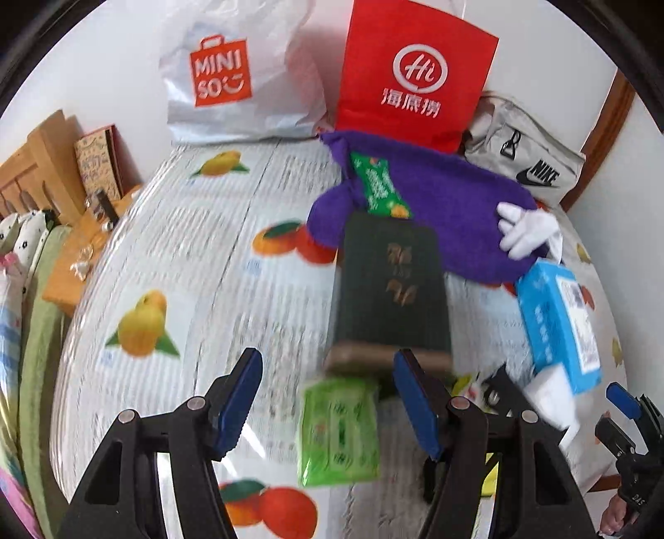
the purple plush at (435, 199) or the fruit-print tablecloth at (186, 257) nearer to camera the fruit-print tablecloth
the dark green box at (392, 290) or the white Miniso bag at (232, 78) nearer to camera the dark green box
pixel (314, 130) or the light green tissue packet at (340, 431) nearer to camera the light green tissue packet at (340, 431)
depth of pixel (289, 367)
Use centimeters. about 18.7cm
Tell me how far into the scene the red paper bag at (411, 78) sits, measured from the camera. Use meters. about 0.274m
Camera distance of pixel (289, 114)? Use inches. about 11.8in
